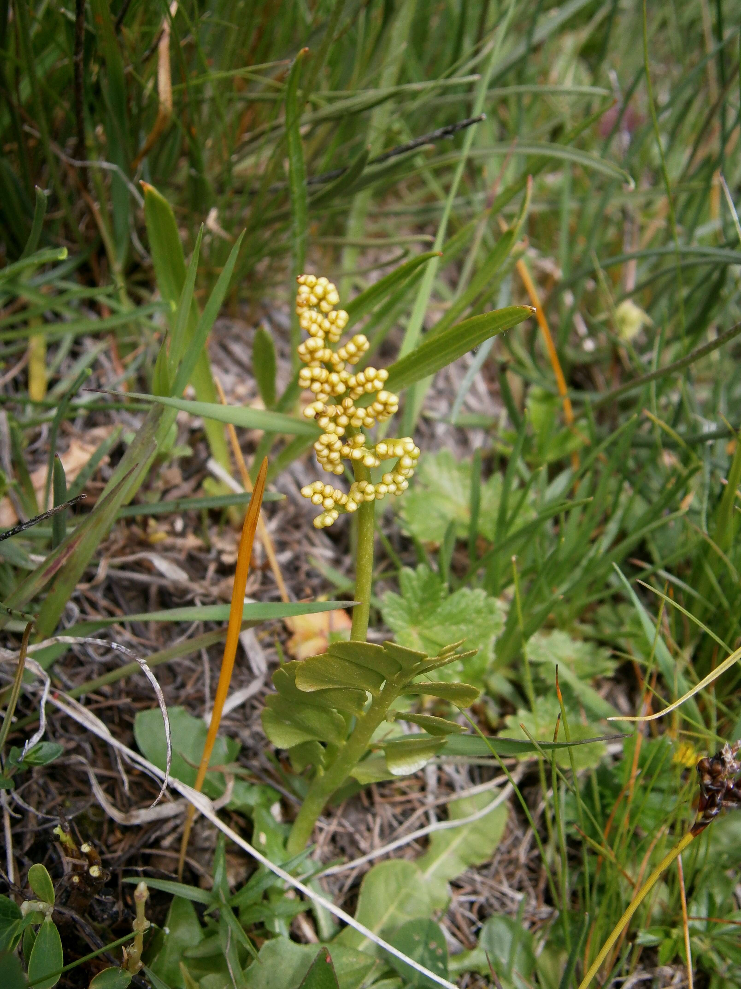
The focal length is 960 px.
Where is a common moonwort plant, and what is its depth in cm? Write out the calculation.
Position in the image: (358, 667)
Opposite edges: (302, 849), (326, 279)
Size in the image = √((326 - 302)² + (849 - 279)²) = 571 px
Actual size ≈ 6.7 cm
Depth = focal length × actual size / size in the image = 960 × 6.7 / 571 = 11.3 cm
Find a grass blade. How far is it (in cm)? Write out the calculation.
Position in the image: (294, 188)
Opposite edges: (297, 54), (297, 366)
Size in the image = 366 - 54 = 312 px
Actual size ≈ 5.1 cm
Depth = focal length × actual size / size in the image = 960 × 5.1 / 312 = 15.7 cm
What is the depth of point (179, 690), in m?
0.157
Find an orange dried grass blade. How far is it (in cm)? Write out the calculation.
Position in the image: (228, 647)
Opposite edges: (181, 878), (267, 460)
Size in the image = √((267 - 181)² + (878 - 460)²) = 427 px
Actual size ≈ 5.6 cm
Depth = focal length × actual size / size in the image = 960 × 5.6 / 427 = 12.6 cm
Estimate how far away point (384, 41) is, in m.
0.185
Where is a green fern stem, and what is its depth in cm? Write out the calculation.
Position in the image: (378, 704)
Opposite edges: (301, 850), (369, 473)
Size in the image = √((369 - 301)² + (850 - 473)²) = 383 px
Actual size ≈ 5.0 cm
Depth = focal length × actual size / size in the image = 960 × 5.0 / 383 = 12.5 cm
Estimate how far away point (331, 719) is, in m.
0.125
